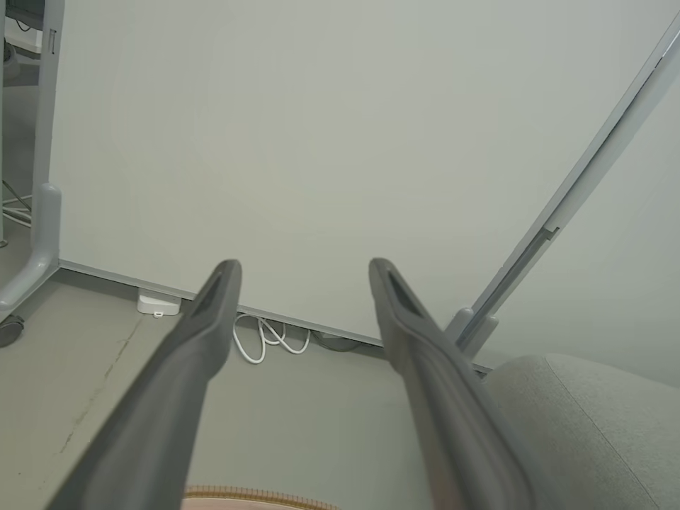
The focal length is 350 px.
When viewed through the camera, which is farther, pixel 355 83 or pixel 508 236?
pixel 508 236

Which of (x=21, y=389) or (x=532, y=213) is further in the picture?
(x=532, y=213)

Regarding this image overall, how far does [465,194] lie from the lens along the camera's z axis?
728 millimetres

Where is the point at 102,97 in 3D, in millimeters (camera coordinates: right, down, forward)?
(-405, -270, 548)

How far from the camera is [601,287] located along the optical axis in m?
0.905

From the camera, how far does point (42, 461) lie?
0.460m

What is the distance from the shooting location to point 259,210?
687 millimetres

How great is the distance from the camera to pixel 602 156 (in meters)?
0.724

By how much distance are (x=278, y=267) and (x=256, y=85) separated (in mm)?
370

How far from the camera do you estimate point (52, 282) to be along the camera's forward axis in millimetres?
721

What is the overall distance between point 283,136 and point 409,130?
0.764ft

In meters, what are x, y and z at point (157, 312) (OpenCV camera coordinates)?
(-0.420, 0.134, 0.773)

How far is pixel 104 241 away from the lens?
2.228 ft

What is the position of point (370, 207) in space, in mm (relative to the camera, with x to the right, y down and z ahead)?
(62, -98, 717)

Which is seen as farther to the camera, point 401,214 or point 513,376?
point 401,214

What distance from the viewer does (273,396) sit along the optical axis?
2.385 feet

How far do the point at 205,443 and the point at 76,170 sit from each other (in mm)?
547

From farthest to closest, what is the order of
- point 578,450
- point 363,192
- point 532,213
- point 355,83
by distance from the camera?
point 532,213 > point 363,192 > point 355,83 > point 578,450

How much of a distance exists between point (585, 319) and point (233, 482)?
0.941 meters

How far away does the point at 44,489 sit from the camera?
434 millimetres

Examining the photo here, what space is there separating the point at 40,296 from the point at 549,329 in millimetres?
1231

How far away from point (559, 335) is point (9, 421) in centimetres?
120.7

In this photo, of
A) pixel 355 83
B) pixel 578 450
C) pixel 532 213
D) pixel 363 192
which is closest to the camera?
pixel 578 450
